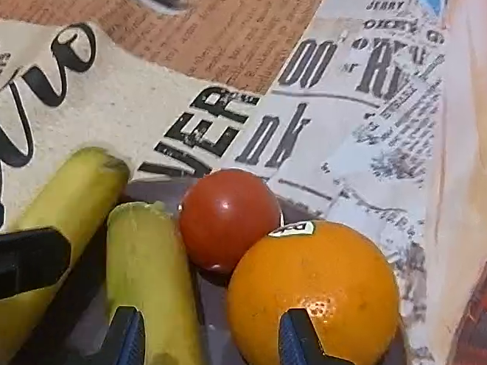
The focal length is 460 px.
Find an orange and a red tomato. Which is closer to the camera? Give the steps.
Orange: pixel (321, 268), depth ≈ 15.6 cm
Red tomato: pixel (227, 211), depth ≈ 19.4 cm
Comparison: 15.6 < 19.4
Closer: orange
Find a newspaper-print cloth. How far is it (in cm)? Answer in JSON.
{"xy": [440, 104], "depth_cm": 26.2}
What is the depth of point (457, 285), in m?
0.196
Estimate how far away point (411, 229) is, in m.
0.219
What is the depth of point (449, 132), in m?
0.249
